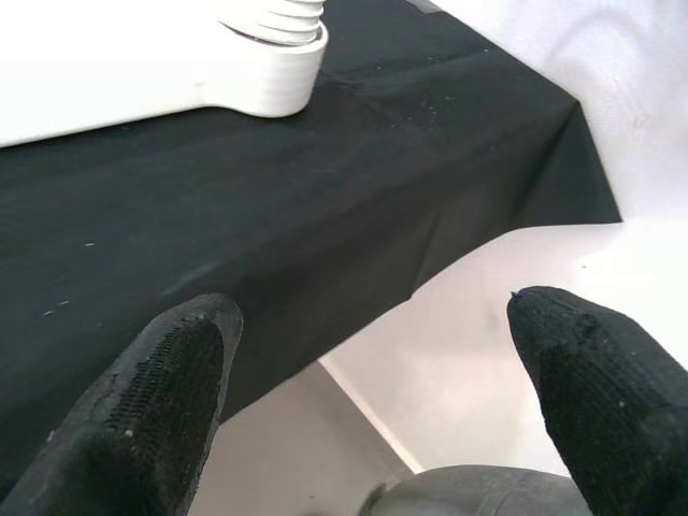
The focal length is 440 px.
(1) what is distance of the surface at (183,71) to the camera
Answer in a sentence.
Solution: Along the camera's viewing axis, the surface at (183,71) is 18.9 centimetres out.
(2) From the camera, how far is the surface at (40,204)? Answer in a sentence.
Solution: From the viewpoint of this photo, the surface at (40,204) is 16.2 centimetres away.
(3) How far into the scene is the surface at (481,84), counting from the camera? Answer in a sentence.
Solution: Along the camera's viewing axis, the surface at (481,84) is 32.2 centimetres out.
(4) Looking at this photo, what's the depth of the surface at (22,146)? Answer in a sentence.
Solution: The surface at (22,146) appears at a camera distance of 17.2 centimetres.
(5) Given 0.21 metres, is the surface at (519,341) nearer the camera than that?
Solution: Yes.
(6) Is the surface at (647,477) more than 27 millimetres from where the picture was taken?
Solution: Yes.
